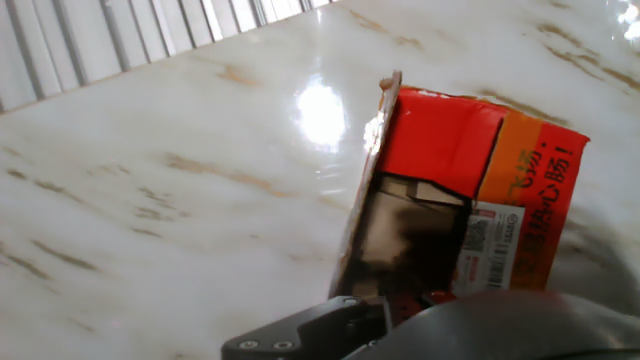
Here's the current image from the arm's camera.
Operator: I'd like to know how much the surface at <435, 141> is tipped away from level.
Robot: 21 degrees
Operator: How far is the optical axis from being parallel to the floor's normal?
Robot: 4 degrees
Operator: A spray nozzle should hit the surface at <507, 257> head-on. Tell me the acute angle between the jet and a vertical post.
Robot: 17 degrees
